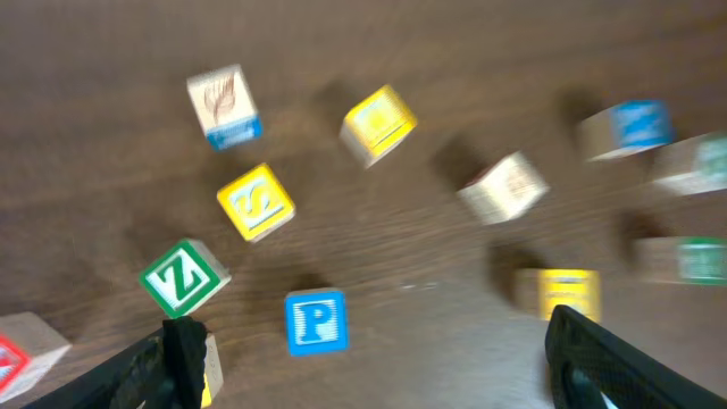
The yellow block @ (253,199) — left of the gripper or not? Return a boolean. true
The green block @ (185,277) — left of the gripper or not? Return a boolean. true
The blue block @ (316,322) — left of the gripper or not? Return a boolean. true
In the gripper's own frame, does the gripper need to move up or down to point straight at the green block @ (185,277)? down
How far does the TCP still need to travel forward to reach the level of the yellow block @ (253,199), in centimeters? 12.1cm
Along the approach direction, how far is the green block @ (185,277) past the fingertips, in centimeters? 8.9cm
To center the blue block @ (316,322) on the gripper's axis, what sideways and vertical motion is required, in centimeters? left: 2.6cm / down: 7.6cm
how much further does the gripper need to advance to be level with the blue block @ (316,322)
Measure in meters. 0.085m
